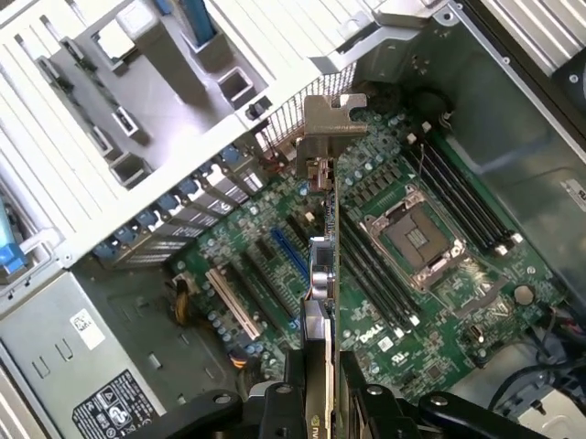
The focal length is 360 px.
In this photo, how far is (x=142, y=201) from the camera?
0.246 metres

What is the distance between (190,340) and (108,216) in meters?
0.153

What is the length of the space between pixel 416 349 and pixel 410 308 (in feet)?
0.137

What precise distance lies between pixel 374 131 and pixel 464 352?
0.821 ft

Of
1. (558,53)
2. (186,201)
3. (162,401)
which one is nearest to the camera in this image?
(162,401)

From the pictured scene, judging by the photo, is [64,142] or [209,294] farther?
[64,142]

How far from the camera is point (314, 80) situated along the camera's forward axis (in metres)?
0.250

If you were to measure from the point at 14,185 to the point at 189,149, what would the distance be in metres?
0.328

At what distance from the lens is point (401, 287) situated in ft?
1.225

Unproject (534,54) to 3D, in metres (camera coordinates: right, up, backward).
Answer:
(0.283, 0.198, -0.417)

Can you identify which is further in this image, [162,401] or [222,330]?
[222,330]

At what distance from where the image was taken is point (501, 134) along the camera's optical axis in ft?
1.001

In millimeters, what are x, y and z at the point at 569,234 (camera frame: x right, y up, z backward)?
(240, -9, -309)

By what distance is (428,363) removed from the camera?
36.6 cm

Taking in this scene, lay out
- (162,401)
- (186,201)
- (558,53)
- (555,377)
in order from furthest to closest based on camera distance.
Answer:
(558,53)
(555,377)
(186,201)
(162,401)

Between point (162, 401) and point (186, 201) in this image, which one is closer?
point (162, 401)

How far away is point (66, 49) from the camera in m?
0.419

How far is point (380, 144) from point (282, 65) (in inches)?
6.15

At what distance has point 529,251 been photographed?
373 mm

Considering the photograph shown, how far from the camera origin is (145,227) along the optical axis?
0.941 feet

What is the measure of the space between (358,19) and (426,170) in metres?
0.180

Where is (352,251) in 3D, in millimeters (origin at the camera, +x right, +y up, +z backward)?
(63, -30, -382)

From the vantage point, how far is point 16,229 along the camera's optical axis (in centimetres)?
41.6
